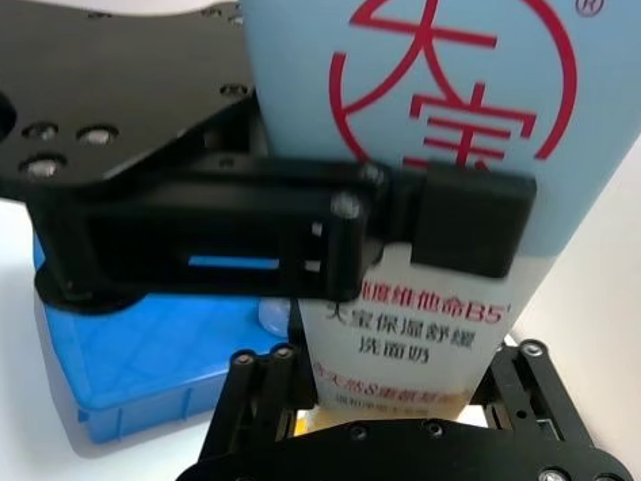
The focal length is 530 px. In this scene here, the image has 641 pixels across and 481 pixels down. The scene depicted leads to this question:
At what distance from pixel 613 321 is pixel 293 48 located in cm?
52.1

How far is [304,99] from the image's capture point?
9.0cm

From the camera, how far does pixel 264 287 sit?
8.4 centimetres

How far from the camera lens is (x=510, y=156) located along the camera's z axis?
0.087 meters

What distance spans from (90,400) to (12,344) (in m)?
0.131

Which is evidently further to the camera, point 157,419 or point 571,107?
point 157,419

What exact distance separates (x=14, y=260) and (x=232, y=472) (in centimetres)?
45.4

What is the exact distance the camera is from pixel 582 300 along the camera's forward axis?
530mm

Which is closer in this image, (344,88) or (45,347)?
(344,88)

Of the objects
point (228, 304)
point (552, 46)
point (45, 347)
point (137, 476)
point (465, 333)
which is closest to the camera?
point (552, 46)

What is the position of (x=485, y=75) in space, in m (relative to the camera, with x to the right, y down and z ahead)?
(0.025, -0.025, 0.080)

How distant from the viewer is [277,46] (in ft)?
0.285

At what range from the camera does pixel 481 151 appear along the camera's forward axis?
3.43 inches

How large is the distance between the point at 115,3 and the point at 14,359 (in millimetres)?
587

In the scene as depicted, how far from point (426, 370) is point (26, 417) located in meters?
0.370

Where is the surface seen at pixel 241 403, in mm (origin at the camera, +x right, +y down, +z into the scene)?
(-21, 44, 145)

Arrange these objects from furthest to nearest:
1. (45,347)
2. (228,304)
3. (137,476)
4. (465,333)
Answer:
(228,304) > (45,347) > (137,476) > (465,333)

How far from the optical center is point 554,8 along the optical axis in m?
0.073

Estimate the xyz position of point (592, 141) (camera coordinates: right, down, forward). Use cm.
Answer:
(4.4, -1.6, 8.3)

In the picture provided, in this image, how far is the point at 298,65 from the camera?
0.087 meters

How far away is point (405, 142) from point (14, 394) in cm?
41.6

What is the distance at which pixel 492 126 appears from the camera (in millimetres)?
84

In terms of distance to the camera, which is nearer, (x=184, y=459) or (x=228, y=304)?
(x=184, y=459)
